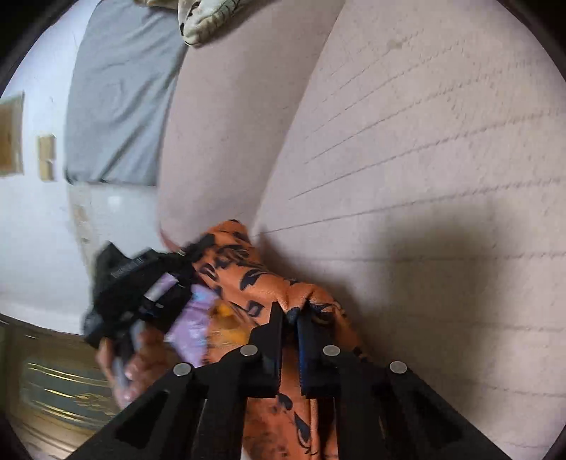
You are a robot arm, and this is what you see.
I want to know how far pixel column 225, row 389 is from the camera. Give it in inches. No need to be exact.
2
Need depth of pixel column 242, row 63 from the camera. Give it in inches. No need to be exact.
9
At what distance from the camera does pixel column 187, row 397 appear (inches)? No need to be exact.
2
I'd like to know which is nearer the camera: pixel column 157, row 82 or pixel column 184, row 340.
pixel column 157, row 82
Give me the range from the camera to pixel column 124, row 154. Give it in inches. No need to be exact.
17
Let me know the depth of pixel column 184, row 161. Give it in inches. No need to be exact.
14
Based on this photo, what's the distance between pixel column 124, row 154 and pixel column 187, row 397 (inches)? No need to be exact.
24
